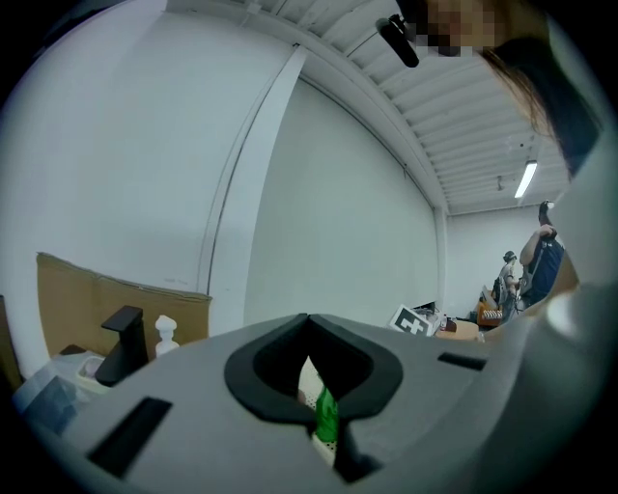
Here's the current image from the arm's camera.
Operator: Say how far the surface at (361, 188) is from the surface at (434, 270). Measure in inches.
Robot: 103
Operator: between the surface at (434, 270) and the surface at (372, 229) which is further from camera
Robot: surface at (434, 270)
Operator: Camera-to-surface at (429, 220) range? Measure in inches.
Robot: 93
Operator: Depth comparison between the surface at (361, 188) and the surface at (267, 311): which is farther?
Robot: surface at (361, 188)
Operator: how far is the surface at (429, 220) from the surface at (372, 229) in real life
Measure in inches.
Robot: 90
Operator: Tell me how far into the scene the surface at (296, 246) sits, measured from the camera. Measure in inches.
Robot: 28
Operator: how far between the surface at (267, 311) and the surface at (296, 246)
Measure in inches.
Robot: 13
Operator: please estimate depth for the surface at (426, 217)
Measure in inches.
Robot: 87
